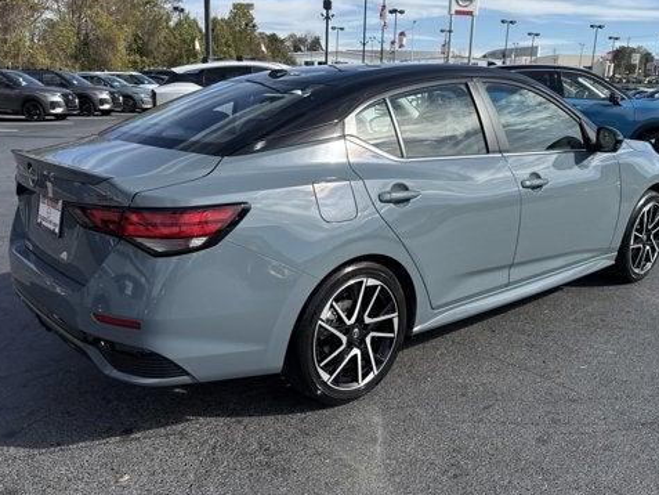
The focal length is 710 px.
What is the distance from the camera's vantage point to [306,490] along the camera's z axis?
9.31 feet

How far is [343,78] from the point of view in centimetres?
382

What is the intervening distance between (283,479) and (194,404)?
0.82 m

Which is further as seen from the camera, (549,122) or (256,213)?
(549,122)

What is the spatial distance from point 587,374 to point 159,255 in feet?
8.24

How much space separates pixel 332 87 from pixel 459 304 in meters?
1.38

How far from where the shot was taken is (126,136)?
3805 millimetres

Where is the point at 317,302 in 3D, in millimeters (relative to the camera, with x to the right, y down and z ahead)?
(-57, 250, 3229)

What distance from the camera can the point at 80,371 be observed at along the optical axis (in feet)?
12.6

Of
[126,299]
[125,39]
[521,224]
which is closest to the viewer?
[126,299]

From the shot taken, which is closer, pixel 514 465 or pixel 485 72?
pixel 514 465

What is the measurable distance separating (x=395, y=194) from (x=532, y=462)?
139cm

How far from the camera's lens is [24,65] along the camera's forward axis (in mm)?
44602

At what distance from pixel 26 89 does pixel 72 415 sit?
22.4 m

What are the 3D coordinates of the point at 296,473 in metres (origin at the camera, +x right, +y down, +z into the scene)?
(-0.14, 0.95, 2.95)

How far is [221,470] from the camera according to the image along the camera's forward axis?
9.75ft

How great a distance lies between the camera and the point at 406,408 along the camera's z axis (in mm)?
3537

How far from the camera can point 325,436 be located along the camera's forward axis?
326cm

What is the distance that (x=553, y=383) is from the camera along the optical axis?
384 centimetres

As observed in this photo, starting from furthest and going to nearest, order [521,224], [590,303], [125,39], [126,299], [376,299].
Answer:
[125,39]
[590,303]
[521,224]
[376,299]
[126,299]

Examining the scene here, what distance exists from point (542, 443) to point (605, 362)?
3.70ft

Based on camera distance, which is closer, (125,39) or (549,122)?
(549,122)

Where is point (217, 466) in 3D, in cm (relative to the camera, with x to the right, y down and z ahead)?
(-48, 94, 300)
